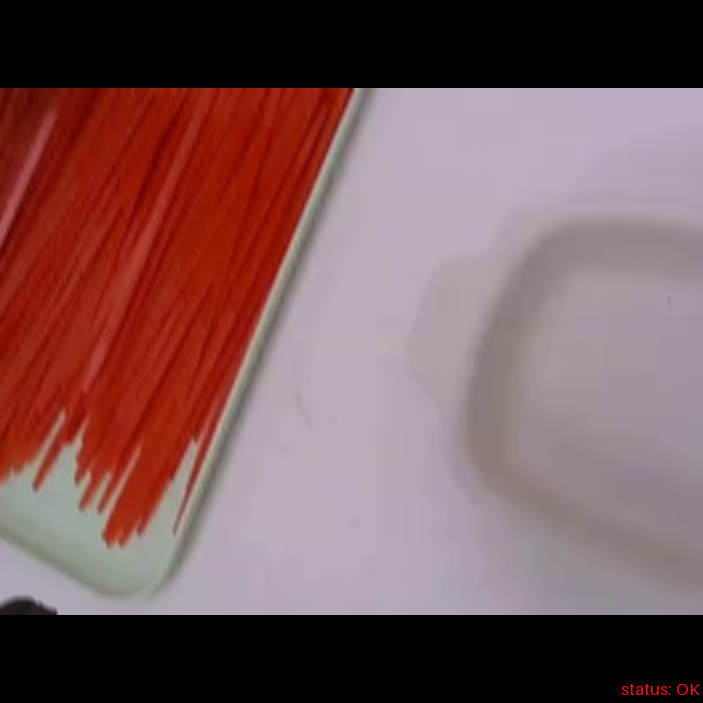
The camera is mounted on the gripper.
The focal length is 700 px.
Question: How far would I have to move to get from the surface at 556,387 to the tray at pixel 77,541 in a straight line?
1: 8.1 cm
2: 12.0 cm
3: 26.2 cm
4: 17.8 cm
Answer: 3

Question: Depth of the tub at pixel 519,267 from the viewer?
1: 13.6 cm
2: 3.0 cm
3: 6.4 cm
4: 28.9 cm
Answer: 4

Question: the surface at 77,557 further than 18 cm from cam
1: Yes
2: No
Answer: 1

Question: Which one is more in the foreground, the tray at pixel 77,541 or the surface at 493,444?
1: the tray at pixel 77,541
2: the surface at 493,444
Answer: 2

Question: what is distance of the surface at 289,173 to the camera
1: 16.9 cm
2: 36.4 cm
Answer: 2

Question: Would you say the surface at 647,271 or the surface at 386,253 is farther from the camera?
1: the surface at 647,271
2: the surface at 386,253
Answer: 2

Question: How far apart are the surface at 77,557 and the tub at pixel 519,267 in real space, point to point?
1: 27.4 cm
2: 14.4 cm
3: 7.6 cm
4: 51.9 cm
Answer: 1

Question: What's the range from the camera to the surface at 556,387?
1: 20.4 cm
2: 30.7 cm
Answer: 2

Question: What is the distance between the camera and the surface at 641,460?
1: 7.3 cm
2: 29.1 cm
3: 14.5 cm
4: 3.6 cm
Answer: 2

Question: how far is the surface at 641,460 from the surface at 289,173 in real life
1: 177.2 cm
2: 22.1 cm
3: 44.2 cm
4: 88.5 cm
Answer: 2

